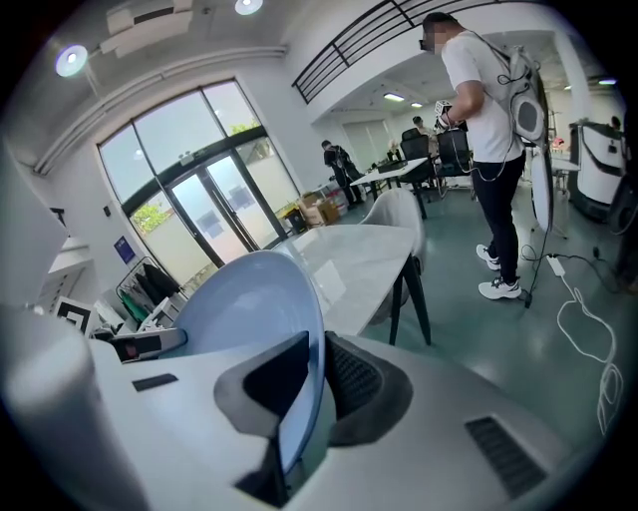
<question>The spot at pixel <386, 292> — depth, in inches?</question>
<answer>11.9 in</answer>
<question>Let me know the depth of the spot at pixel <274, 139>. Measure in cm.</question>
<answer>285.2 cm</answer>
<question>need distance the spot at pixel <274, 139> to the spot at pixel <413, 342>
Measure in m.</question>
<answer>4.168 m</answer>
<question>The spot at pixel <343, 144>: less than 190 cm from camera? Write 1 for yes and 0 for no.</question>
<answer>0</answer>
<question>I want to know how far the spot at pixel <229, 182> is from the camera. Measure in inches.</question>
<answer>106.2 in</answer>
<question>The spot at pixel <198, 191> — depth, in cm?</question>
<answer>238.7 cm</answer>
